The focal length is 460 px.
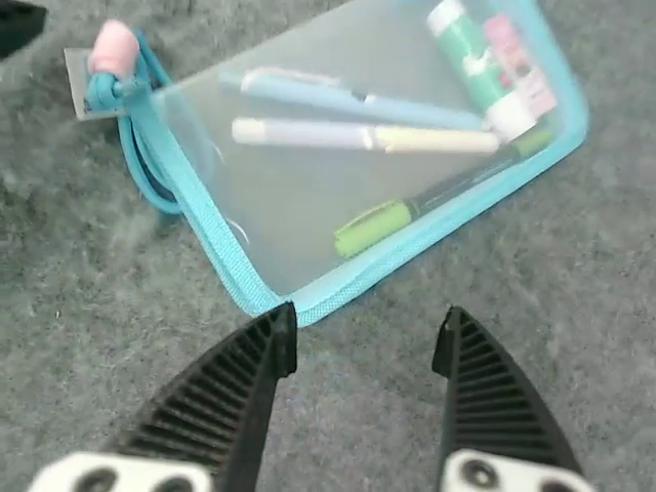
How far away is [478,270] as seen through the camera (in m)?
0.251

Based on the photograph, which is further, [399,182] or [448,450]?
[399,182]

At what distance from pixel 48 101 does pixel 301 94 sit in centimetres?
12.3

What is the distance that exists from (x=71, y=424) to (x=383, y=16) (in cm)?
26.1

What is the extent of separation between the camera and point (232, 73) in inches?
9.46

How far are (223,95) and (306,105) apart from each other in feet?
0.141

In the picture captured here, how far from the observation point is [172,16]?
0.238m

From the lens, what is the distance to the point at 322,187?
0.794 ft

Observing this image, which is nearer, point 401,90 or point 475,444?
point 475,444

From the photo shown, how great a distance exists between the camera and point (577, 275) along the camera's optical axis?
0.856 feet

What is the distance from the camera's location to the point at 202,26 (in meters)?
0.241

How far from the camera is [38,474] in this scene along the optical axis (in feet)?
0.662

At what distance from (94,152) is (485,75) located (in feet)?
0.696

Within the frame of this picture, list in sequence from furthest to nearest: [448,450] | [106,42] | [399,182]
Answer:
1. [399,182]
2. [106,42]
3. [448,450]

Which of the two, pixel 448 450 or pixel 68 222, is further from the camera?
pixel 68 222

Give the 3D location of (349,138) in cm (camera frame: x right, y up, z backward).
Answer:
(0.6, 5.8, -24.8)

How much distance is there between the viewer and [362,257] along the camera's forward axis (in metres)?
0.231

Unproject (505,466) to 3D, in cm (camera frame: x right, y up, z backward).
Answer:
(2.7, -3.6, -7.6)

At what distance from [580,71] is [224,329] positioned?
256mm

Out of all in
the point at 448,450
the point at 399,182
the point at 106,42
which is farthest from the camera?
the point at 399,182

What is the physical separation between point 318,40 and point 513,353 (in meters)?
0.199

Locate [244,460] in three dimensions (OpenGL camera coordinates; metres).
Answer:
(-0.018, -0.041, -0.089)

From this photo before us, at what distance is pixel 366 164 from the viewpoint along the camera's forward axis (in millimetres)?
248
